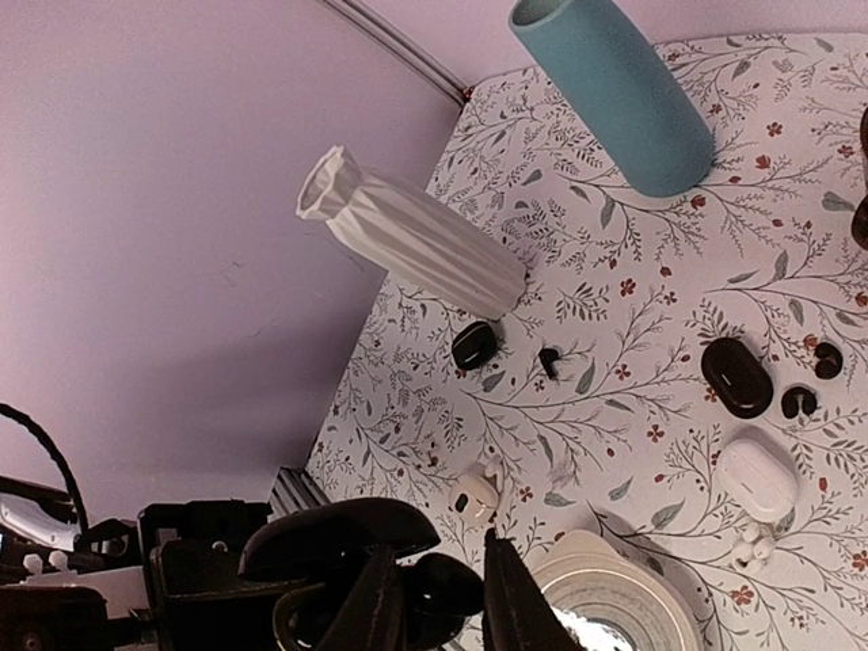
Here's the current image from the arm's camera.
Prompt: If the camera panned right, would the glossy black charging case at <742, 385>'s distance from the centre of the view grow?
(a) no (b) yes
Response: (a) no

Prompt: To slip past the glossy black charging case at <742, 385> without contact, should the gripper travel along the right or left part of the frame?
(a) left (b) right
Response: (a) left

